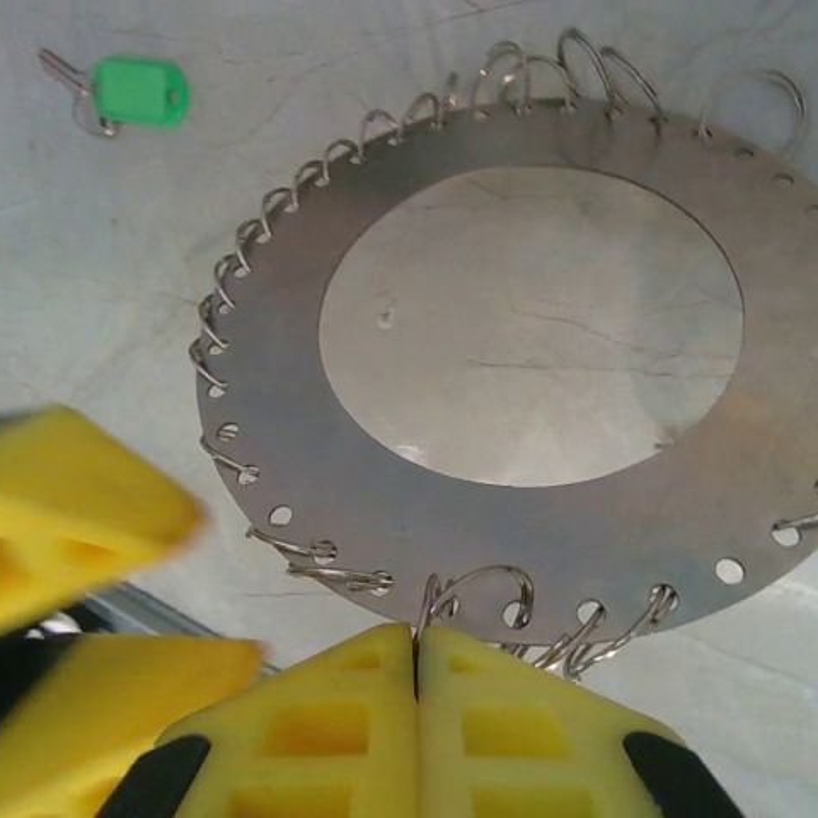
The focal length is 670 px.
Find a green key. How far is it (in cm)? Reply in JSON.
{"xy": [142, 92], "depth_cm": 24.6}
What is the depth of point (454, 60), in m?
0.19
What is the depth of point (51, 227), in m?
0.30
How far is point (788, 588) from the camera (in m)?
0.18
